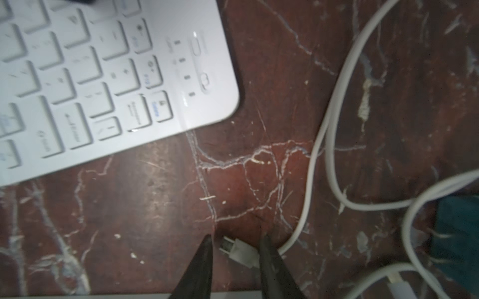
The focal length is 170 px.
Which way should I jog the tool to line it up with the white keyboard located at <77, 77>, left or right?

left

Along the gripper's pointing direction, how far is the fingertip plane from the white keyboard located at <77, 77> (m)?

0.029 metres

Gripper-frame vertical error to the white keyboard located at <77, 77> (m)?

0.079 metres up

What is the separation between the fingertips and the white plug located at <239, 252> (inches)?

0.4 inches

